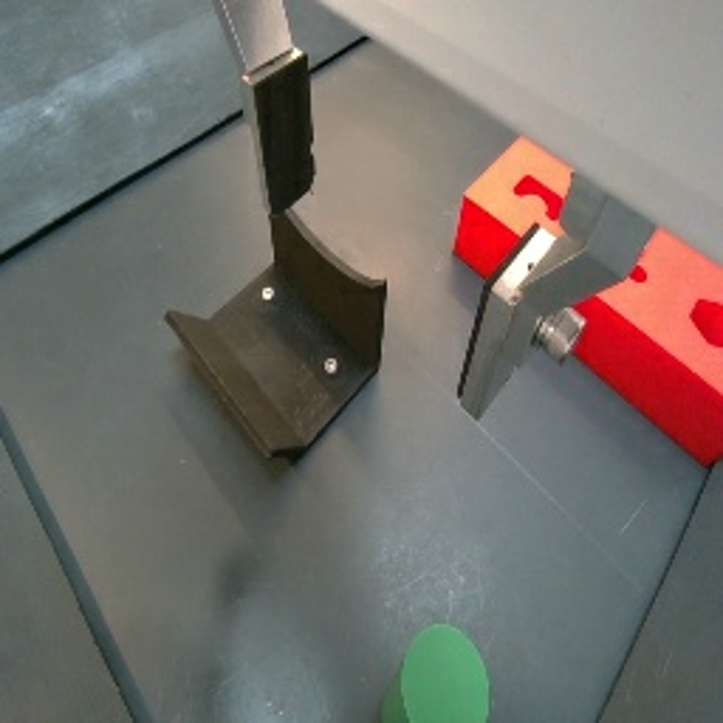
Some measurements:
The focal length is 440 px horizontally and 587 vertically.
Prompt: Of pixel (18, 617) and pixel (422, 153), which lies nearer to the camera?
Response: pixel (18, 617)

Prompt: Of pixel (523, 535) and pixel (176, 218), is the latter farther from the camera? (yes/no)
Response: yes

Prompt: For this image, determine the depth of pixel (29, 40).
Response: 0.396m

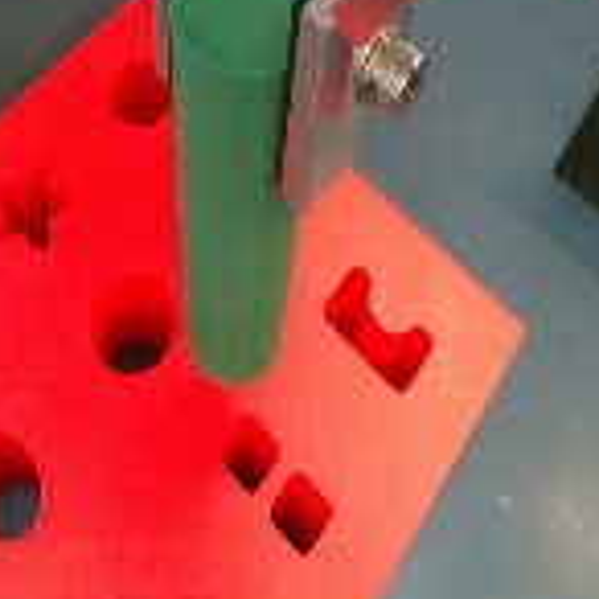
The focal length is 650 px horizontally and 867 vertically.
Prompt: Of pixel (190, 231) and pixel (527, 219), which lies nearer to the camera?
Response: pixel (190, 231)

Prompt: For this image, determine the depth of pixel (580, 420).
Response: 0.332m

